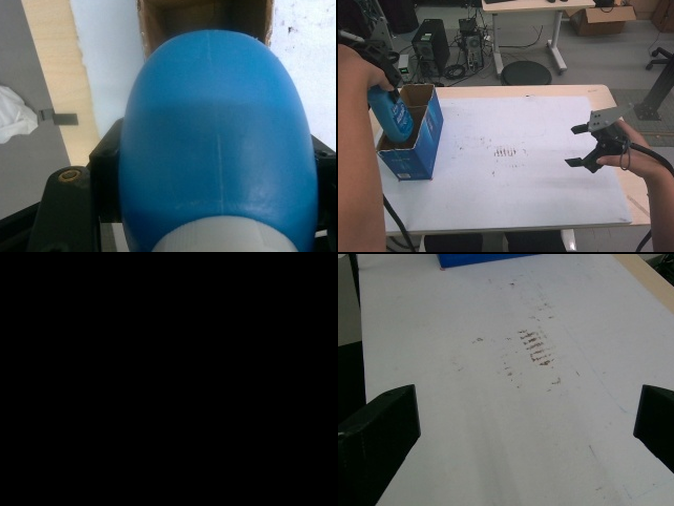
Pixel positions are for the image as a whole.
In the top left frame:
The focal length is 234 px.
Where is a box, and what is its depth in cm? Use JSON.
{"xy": [205, 16], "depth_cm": 32.3}
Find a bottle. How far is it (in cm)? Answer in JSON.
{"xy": [216, 150], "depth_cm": 6.3}
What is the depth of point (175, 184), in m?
0.06
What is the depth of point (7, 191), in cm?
127.9
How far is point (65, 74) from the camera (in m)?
0.38
